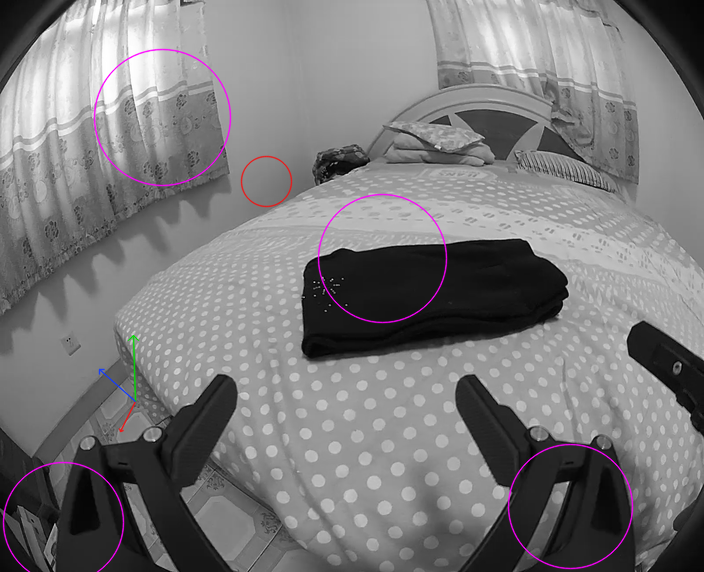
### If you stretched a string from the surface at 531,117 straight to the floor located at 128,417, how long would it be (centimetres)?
248.6 centimetres

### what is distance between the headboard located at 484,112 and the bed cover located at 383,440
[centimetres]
171.9 centimetres

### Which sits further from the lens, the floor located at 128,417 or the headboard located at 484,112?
The headboard

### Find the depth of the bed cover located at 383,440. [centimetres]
15.5 centimetres

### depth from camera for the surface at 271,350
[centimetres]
23.7 centimetres

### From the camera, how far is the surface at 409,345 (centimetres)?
21.8 centimetres

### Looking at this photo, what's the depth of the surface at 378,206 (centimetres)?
56.4 centimetres

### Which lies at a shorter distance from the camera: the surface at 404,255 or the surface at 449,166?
The surface at 404,255

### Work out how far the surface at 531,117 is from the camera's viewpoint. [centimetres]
98.0 centimetres

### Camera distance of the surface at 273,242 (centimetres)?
46.5 centimetres

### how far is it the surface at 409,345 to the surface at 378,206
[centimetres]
42.5 centimetres

